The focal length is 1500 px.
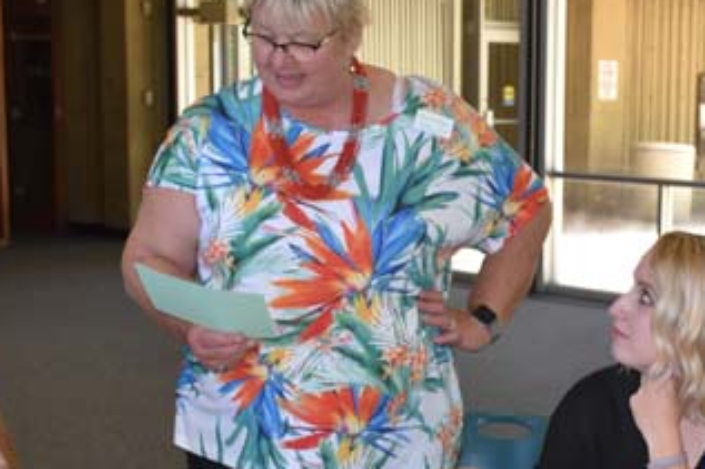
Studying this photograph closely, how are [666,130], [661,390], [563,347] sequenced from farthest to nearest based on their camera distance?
[666,130] > [563,347] > [661,390]

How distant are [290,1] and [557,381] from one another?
19.0ft

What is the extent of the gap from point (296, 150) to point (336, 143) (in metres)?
0.08

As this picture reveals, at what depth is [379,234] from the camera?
9.52ft

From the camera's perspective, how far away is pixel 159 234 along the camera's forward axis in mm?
2982

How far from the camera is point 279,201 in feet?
9.46

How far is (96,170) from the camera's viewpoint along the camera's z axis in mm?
16679

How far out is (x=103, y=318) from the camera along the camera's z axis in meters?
10.9

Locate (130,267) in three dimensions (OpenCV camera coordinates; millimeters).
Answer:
(-425, 66, 2949)

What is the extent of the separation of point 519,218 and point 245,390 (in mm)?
741

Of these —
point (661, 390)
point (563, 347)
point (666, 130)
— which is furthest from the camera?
point (666, 130)

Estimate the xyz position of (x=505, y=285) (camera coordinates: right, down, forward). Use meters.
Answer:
(0.33, 0.11, 3.26)

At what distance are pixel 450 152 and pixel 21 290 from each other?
9.80 metres

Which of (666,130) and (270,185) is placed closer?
(270,185)

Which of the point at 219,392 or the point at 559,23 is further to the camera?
the point at 559,23

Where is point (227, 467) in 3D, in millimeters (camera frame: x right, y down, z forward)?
(-236, 444, 2862)

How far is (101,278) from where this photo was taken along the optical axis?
1313cm

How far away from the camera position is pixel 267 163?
9.52 feet

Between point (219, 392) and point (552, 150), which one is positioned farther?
point (552, 150)

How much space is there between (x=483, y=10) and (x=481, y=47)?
1.01ft

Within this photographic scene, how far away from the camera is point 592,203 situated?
11652 mm

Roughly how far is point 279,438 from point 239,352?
178 millimetres

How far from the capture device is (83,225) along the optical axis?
1698 centimetres
